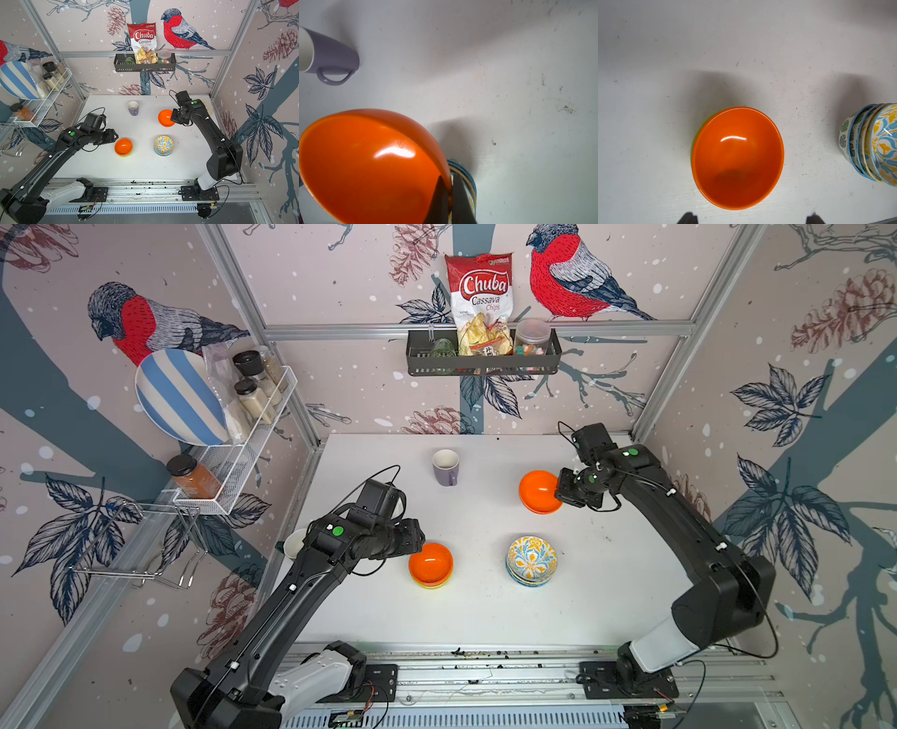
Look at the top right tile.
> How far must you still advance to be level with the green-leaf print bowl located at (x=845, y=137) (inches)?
8.2 inches
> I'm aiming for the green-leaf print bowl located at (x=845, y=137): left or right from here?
right
